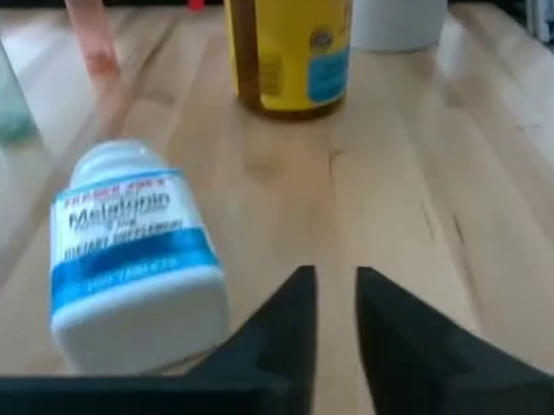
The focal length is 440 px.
How far from the camera would you say the spot at pixel x=266, y=245 is? About 18.6 cm from the camera.
What's the distance from my viewpoint to the spot at pixel x=193, y=65? 32.8 cm.
What is the true 3D distance from the spot at pixel x=323, y=63 to the spot at pixel x=57, y=151? Just about 15.3 cm.
Say the depth of the spot at pixel x=237, y=108. Looks like 27.8 cm.
Depth reading at the spot at pixel x=57, y=151? I'd say 24.5 cm.
I need the actual distance from the spot at pixel x=403, y=183 to the spot at pixel x=266, y=245, not the on-screen one. They're about 7.8 cm apart.
Next, the distance between the spot at pixel x=237, y=108 and the spot at pixel x=193, y=65. Close to 7.5 cm.
Is the camera more than 30 cm away from the spot at pixel x=403, y=183? True or false? false
